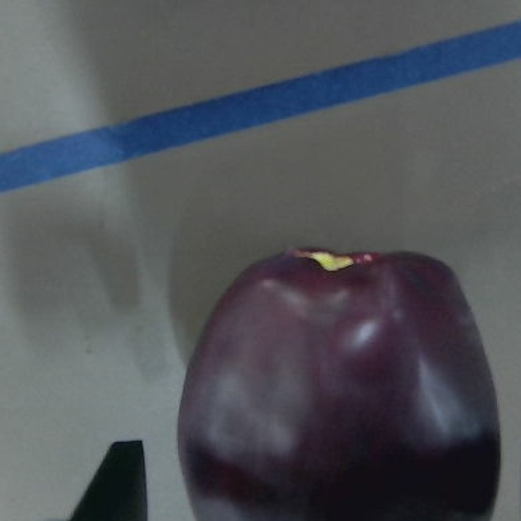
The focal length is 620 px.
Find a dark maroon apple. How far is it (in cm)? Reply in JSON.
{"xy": [339, 389], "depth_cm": 13.9}
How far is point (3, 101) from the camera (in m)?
0.154
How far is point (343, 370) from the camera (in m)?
0.139
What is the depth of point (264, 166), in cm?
17.0
